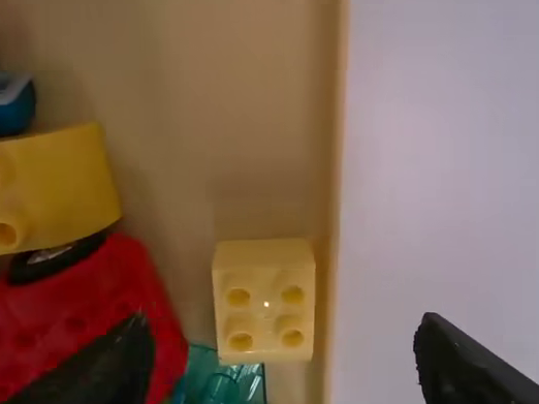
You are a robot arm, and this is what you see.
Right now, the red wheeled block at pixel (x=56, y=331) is 6.8 centimetres from the gripper tips.
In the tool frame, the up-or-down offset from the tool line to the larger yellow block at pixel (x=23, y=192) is 2.5 centimetres up.
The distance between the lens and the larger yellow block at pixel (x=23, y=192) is 10.7 centimetres.
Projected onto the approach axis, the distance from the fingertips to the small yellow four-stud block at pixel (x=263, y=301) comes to 3.0 centimetres.
